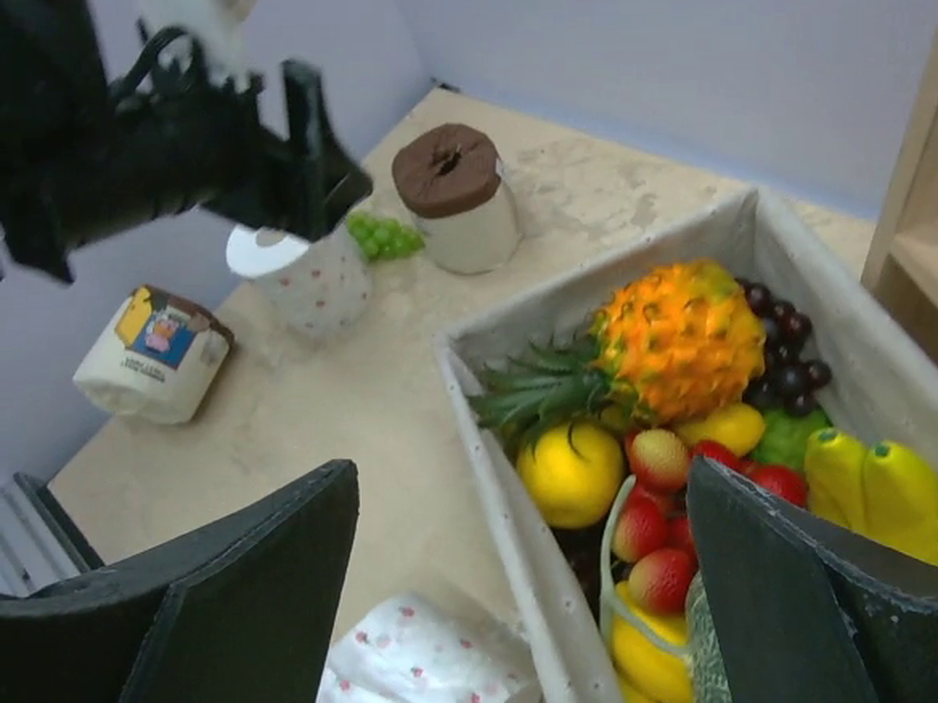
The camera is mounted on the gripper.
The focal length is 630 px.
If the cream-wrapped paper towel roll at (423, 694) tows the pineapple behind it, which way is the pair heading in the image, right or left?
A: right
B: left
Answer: B
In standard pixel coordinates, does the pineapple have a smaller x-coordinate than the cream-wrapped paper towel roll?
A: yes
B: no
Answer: B
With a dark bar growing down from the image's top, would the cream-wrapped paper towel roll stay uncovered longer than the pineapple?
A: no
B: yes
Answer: B
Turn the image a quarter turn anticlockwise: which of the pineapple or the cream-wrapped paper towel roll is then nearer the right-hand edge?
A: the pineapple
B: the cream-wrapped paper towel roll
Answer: B
